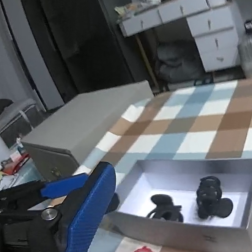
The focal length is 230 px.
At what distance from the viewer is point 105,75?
2323 millimetres

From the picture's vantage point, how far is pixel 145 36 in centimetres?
208.9

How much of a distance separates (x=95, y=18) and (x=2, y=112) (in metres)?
1.270

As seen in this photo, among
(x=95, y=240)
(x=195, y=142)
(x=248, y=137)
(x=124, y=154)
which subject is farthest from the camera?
(x=124, y=154)

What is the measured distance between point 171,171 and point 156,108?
353 mm

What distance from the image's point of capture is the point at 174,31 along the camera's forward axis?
6.871 ft

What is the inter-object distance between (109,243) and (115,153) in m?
0.245

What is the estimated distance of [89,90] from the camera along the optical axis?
2630 millimetres

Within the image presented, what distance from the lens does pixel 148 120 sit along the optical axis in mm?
605

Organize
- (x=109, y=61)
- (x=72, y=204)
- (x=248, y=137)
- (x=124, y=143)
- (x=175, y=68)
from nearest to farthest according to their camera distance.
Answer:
(x=72, y=204) → (x=248, y=137) → (x=124, y=143) → (x=175, y=68) → (x=109, y=61)

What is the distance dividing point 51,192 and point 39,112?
178.6 centimetres

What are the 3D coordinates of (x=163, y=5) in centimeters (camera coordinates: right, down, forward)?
(24.5, -91.0, 159.0)

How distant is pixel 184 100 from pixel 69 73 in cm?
234.5

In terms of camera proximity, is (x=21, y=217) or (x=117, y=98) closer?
(x=21, y=217)

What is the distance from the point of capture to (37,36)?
2719 millimetres

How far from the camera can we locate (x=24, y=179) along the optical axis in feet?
2.978

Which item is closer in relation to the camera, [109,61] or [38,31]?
[109,61]

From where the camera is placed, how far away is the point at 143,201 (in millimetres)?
346

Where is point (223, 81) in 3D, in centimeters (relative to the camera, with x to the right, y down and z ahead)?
(75.7, -35.4, 170.5)

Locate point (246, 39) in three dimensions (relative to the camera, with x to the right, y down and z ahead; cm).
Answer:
(72.7, -53.3, 123.2)

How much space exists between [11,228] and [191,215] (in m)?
0.254

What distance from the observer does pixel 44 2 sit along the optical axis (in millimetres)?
2335

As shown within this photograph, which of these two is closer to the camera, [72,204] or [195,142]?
[72,204]
